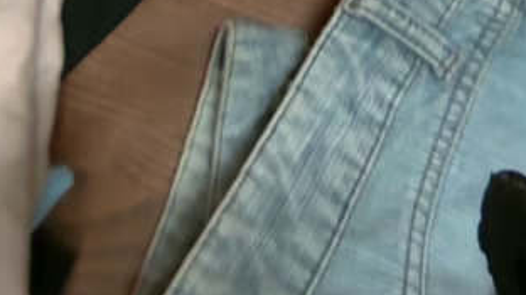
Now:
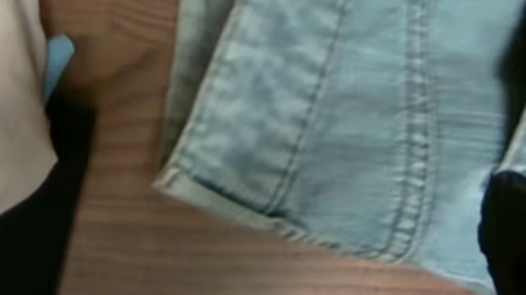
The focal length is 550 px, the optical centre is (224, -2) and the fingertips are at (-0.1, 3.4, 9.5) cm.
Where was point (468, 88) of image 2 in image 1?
out of view
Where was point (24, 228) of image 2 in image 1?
out of view
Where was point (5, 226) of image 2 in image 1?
out of view
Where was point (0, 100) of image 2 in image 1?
out of view
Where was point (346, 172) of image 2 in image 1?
out of view
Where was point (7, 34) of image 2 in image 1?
[14, 157]
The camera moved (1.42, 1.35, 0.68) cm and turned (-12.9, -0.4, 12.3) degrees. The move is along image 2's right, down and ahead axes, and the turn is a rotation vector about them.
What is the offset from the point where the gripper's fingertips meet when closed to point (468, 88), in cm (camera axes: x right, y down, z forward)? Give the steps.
Match in image 1: out of view, so can't triangulate
Estimated depth ~ 23.2 cm
Right of the camera = (x - centre x) * depth / focal length = (468 - 224) * 23.2 / 550 = 10.3 cm
Down from the camera = (y - centre y) * depth / focal length = (88 - (-2)) * 23.2 / 550 = 3.8 cm
From the fingertips = (right, down, depth) - fingertips = (10.3, 3.8, 23.2) - (-0.1, 3.4, 9.5) = (10.4, 0.4, 13.7) cm
Would the fingertips close on that exact spot? no
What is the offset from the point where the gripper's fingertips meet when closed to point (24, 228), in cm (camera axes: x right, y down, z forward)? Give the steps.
Match in image 1: out of view, so can't triangulate
Estimated depth ~ 21.9 cm
Right of the camera = (x - centre x) * depth / focal length = (24 - 224) * 21.9 / 550 = -8.0 cm
Down from the camera = (y - centre y) * depth / focal length = (228 - (-2)) * 21.9 / 550 = 9.2 cm
From the fingertips = (right, down, depth) - fingertips = (-8.0, 9.2, 21.9) - (-0.1, 3.4, 9.5) = (-7.9, 5.8, 12.4) cm
Would the fingertips close on that exact spot? no
